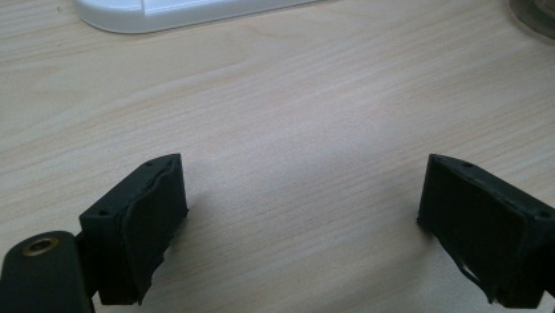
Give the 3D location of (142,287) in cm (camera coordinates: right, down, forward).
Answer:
(-3.2, 3.1, 6.7)

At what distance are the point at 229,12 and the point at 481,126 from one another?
130mm

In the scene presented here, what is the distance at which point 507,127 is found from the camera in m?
0.121

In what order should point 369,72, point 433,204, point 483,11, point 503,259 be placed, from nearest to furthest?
point 503,259 < point 433,204 < point 369,72 < point 483,11

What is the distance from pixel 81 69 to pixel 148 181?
98 millimetres

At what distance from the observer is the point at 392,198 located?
0.350ft

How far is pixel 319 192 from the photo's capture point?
0.108 metres

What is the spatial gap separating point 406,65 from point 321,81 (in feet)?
0.140

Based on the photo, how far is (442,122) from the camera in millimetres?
122

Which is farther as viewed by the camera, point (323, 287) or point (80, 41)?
point (80, 41)

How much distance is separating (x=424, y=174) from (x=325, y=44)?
0.253ft

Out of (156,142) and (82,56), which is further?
(82,56)

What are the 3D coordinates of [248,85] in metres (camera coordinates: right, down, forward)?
(-0.013, -0.032, 0.131)

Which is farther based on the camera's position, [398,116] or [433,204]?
[398,116]

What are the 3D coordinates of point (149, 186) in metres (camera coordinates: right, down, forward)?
(-0.033, 0.008, 0.073)

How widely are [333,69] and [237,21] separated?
58 mm

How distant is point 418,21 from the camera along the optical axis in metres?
0.151

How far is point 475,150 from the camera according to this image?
116 mm

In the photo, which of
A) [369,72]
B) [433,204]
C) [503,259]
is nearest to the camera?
[503,259]

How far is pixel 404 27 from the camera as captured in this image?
0.487 ft

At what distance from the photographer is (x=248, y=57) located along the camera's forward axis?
13.8 centimetres

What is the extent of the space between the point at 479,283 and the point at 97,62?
170mm

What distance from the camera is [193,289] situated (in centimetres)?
9.2
